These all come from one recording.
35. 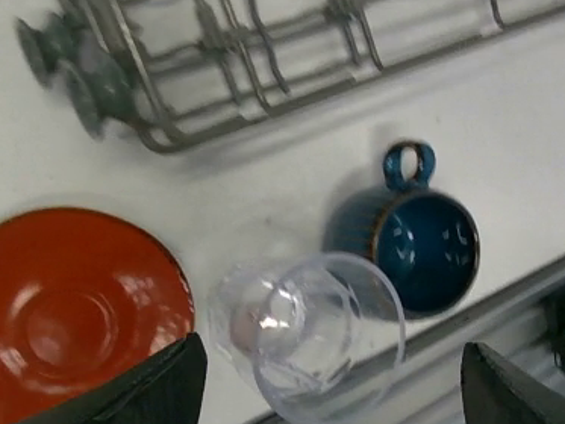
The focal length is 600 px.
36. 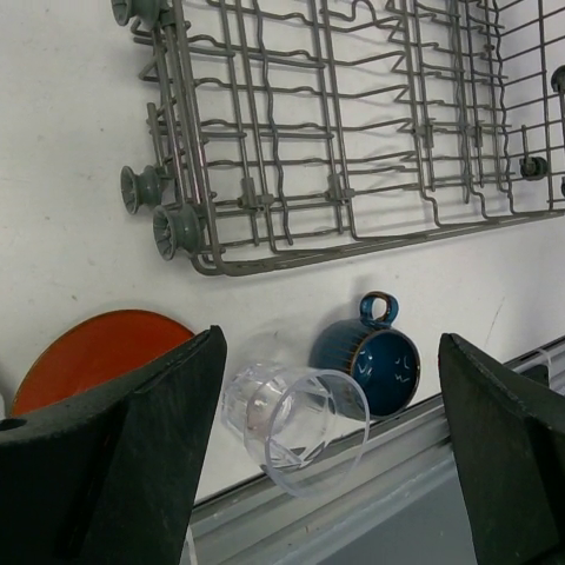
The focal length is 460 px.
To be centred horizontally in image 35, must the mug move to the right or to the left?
left
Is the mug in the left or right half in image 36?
right
